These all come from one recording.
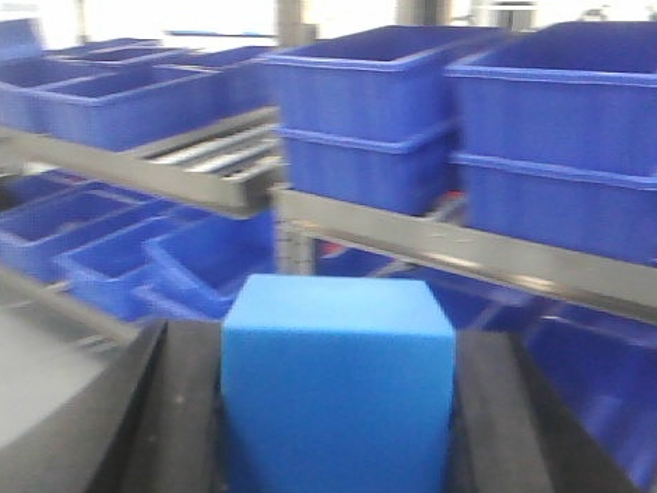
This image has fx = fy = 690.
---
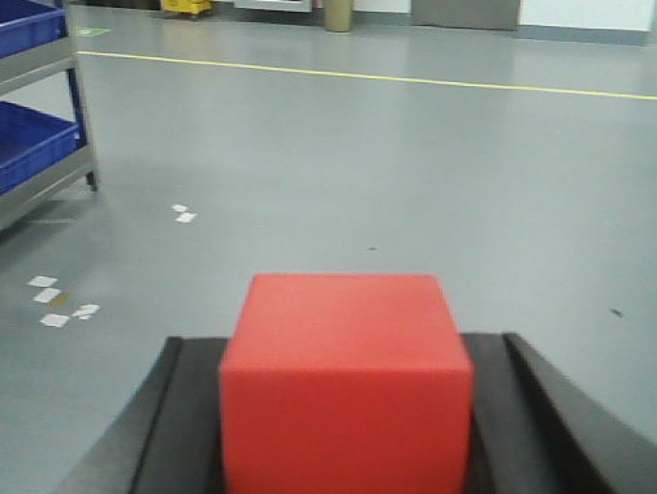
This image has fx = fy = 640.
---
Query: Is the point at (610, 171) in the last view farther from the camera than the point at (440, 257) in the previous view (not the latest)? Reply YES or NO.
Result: YES
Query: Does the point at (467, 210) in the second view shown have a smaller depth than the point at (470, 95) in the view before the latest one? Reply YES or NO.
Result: NO
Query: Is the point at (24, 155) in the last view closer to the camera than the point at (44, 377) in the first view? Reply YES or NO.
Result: YES
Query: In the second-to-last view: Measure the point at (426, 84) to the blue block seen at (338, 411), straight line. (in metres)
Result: 1.19 metres
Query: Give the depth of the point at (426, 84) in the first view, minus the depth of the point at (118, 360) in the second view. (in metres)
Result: -0.39 metres
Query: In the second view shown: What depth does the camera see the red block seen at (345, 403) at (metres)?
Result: 0.08 metres
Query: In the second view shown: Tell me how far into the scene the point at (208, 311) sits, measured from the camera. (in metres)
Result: 1.79 metres
